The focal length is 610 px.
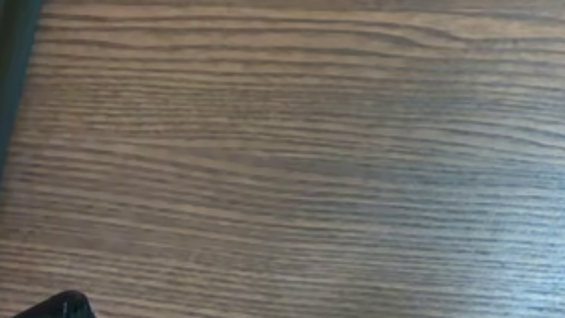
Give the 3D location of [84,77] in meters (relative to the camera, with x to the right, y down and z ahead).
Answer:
(-0.087, -0.038, 0.295)

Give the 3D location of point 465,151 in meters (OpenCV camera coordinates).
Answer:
(0.074, -0.003, 0.238)

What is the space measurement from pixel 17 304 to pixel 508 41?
22.8 centimetres

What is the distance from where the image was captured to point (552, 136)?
0.230 metres

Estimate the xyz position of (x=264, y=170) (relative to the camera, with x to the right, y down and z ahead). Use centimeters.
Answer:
(-0.6, 0.4, 25.9)

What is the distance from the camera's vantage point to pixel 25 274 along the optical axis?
0.898 feet

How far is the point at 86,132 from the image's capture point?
0.286 m

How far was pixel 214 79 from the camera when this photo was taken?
27.8 cm

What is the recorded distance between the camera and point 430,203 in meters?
0.236

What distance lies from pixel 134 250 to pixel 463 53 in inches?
6.25

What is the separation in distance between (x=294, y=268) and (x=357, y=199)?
0.119 ft

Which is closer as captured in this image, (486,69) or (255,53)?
(486,69)

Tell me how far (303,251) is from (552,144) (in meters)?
0.109

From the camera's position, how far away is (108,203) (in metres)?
0.273

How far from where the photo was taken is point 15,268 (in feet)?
0.903

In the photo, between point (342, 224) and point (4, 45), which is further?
point (4, 45)

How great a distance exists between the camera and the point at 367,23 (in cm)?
26.7

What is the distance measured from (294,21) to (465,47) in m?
0.079

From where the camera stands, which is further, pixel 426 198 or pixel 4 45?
pixel 4 45

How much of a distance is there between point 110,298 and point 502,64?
0.609 feet

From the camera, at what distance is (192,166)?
0.879ft
